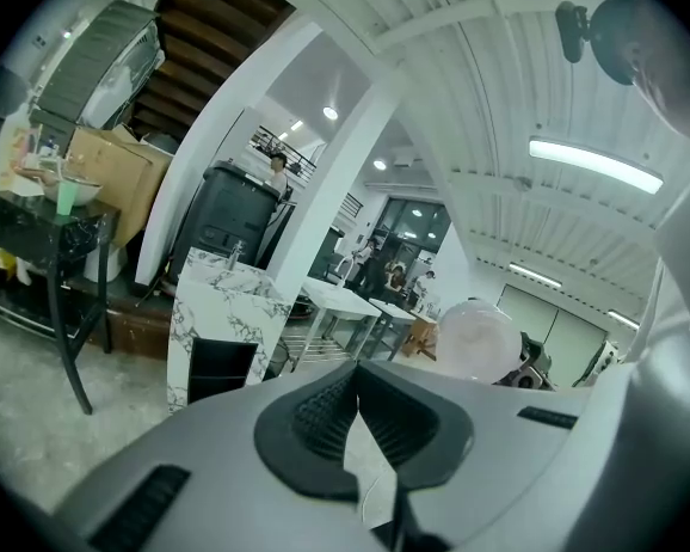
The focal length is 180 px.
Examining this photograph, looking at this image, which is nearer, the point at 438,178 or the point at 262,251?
the point at 262,251

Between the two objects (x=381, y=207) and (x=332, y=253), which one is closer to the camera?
(x=332, y=253)

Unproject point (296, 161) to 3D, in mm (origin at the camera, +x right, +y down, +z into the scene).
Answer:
(-1746, -4063, 5723)

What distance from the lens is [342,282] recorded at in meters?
1.742

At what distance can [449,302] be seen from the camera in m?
4.943

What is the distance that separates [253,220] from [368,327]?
1.383 meters

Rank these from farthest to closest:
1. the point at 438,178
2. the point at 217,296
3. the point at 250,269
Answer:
the point at 438,178
the point at 250,269
the point at 217,296

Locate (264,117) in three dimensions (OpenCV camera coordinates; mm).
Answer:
(-978, -1886, 1650)

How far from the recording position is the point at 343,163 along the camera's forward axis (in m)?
1.137

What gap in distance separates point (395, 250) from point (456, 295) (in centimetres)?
279.3

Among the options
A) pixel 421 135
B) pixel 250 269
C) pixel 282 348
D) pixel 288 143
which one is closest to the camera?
pixel 250 269

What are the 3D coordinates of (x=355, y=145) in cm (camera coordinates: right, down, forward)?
(6.6, -94.1, 112.9)

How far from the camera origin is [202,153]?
4.154 feet

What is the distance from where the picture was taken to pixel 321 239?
1.286 metres

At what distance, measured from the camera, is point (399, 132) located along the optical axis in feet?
13.694

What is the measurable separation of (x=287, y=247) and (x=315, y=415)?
1.215 metres

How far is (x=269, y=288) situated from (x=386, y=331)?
156.3 centimetres

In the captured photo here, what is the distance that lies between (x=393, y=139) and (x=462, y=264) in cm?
438.0

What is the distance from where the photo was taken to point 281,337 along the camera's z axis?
1480 millimetres

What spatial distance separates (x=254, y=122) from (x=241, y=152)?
39.6 cm

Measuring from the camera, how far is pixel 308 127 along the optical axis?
15.309ft

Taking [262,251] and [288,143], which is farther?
[288,143]

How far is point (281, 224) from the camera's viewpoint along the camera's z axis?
1.632 metres
